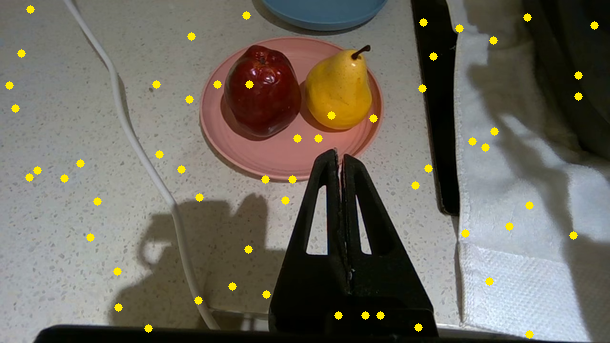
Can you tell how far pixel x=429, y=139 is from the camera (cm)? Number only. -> 35.3
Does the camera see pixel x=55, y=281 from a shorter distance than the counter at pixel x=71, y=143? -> yes
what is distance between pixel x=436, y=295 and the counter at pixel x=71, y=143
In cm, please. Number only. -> 39.1
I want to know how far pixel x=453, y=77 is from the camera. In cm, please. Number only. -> 39.1
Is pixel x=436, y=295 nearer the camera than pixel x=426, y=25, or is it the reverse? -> pixel x=436, y=295
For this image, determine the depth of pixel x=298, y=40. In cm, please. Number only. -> 38.6
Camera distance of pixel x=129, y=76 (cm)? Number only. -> 37.1
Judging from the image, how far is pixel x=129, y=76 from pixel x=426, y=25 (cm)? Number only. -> 40.3
